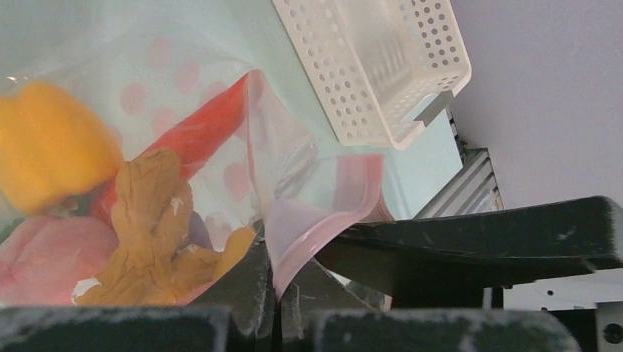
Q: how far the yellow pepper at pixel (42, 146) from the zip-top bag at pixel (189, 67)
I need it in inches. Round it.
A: 6 inches.
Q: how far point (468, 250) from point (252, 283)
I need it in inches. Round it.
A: 4 inches.
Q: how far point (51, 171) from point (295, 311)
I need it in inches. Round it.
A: 10 inches.
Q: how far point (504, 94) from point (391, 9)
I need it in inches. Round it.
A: 10 inches.
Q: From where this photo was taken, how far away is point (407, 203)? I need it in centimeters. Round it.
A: 62 centimeters.
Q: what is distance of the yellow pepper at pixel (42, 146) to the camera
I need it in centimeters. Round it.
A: 27 centimeters.
